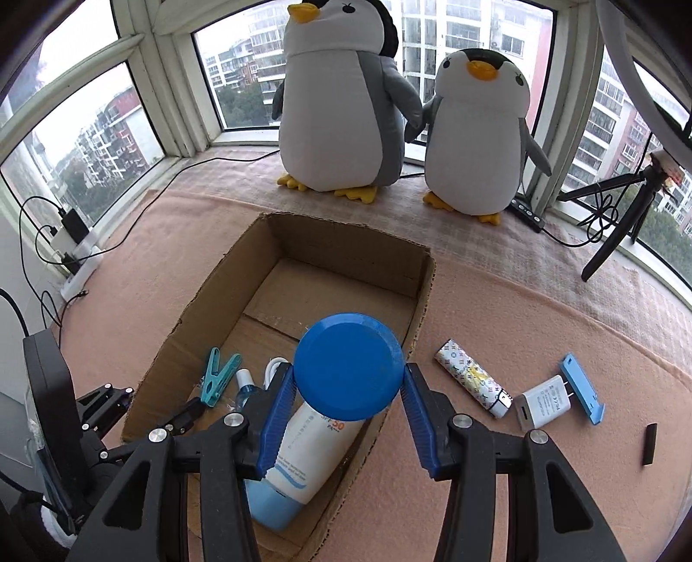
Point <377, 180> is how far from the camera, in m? 0.319 m
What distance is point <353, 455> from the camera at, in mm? 174 mm
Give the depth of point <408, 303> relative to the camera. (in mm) 241 mm
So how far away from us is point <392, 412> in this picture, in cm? 19.9 cm
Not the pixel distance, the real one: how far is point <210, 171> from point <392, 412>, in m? 0.522 m
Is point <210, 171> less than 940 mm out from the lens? Yes
